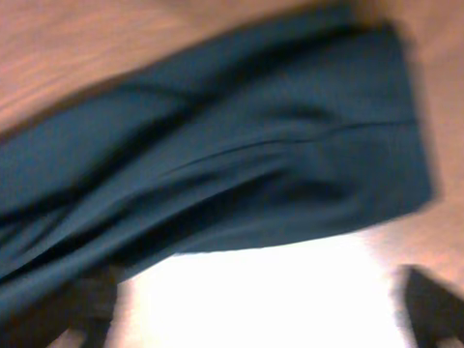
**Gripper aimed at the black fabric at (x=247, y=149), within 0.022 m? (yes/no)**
Yes.

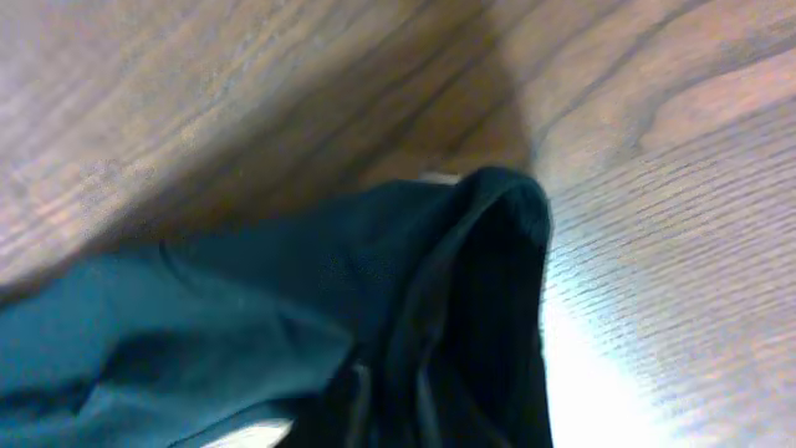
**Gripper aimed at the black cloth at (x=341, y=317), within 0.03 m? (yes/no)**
No.

